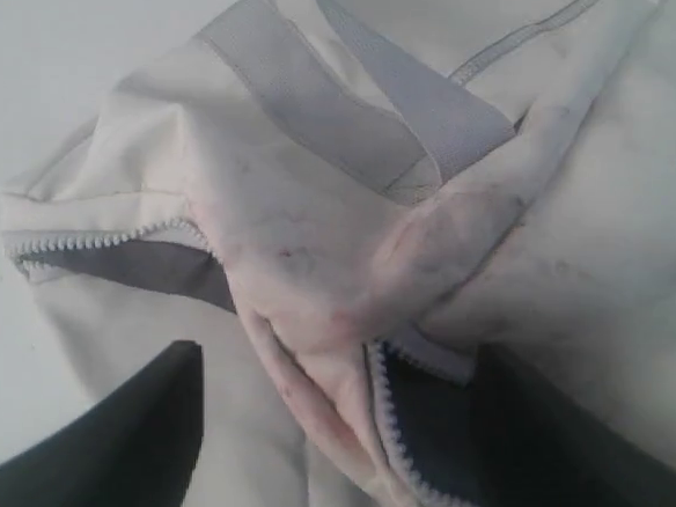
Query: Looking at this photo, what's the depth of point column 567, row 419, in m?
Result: About 0.089 m from the camera.
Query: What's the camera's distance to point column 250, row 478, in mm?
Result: 230 mm from the camera.
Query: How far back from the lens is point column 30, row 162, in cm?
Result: The depth is 24.9 cm.
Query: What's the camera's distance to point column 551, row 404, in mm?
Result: I'd say 94 mm.
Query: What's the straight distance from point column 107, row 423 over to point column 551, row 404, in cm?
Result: 6.8 cm or so.
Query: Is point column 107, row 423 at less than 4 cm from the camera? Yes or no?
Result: no
